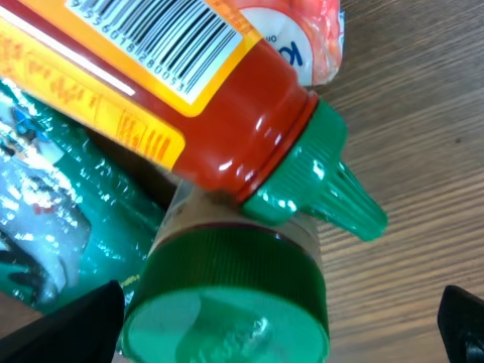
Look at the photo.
Along the gripper's pointing direction, would the package at x=61, y=221 lie beyond a 5 cm advance?
a: Yes b: No
a
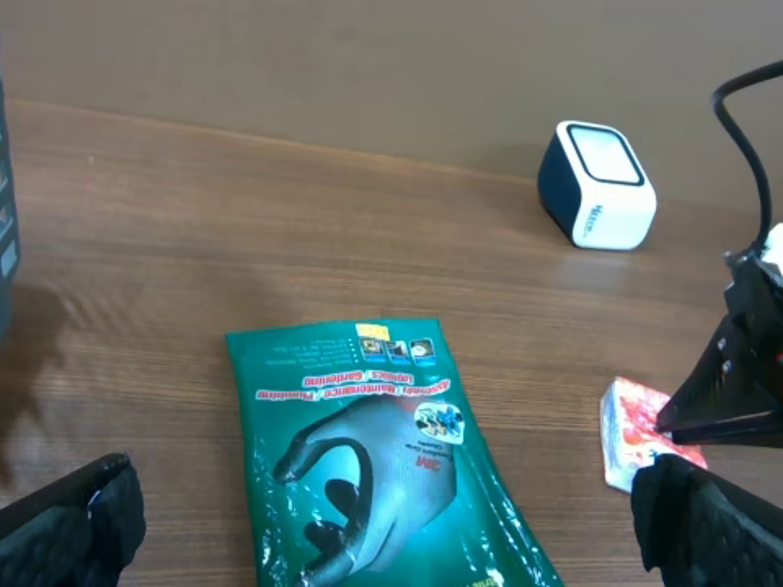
Along the gripper's pointing direction, would the package at x=382, y=507 lie beyond a 20 cm advance?
a: Yes b: No
b
